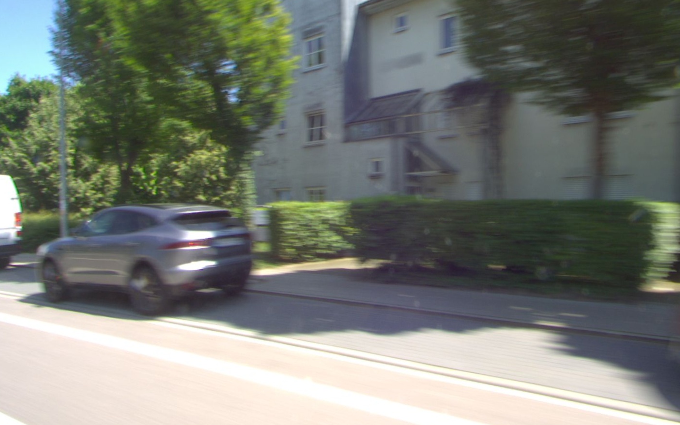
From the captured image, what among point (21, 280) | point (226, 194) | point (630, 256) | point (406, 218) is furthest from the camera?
point (226, 194)

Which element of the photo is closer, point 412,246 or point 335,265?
point 412,246

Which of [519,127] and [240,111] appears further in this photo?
[519,127]

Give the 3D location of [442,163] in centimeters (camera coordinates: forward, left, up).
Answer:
(1554, -344, 155)

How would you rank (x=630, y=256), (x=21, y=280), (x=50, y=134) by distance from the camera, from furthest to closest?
(x=50, y=134) > (x=21, y=280) > (x=630, y=256)

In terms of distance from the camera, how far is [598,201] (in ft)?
23.7

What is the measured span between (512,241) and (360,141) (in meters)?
9.58

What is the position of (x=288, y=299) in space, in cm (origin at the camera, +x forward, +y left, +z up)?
(818, 86, -143)

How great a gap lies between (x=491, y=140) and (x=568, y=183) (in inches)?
98.9

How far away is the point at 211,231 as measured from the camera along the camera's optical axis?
7.41 m

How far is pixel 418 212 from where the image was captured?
28.9 feet

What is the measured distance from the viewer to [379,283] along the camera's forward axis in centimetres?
913

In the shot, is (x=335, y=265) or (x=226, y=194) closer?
(x=335, y=265)

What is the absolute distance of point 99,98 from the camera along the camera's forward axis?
1643 cm

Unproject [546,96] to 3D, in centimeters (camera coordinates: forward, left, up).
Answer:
(810, -365, 196)

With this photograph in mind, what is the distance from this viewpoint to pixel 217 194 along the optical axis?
3294cm

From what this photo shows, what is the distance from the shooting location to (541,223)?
7512 millimetres

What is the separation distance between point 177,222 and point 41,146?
24.1m

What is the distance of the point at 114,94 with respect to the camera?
15.1m

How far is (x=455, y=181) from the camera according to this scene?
1581 cm

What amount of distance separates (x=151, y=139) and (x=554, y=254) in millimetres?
13754

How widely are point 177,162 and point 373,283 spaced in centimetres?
2552

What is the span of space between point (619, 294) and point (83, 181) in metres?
28.1
